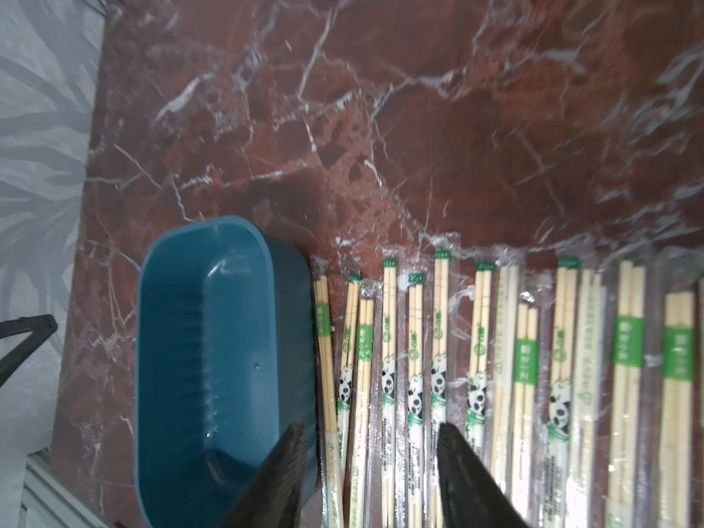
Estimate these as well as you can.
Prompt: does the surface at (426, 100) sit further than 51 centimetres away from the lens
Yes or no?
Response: no

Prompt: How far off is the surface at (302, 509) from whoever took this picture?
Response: 26.3 centimetres

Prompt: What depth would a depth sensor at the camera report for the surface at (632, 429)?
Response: 15.9 centimetres

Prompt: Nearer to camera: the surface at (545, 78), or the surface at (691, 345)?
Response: the surface at (691, 345)

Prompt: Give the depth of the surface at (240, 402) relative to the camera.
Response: 30.4 centimetres

